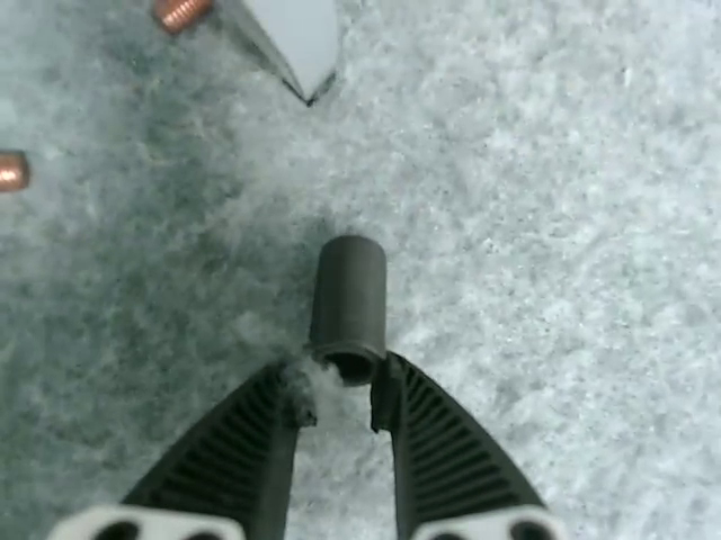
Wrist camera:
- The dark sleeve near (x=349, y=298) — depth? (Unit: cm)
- 11.2 cm
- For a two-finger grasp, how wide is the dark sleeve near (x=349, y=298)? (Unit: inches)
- 0.7 in
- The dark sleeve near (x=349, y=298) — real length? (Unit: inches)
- 1.4 in
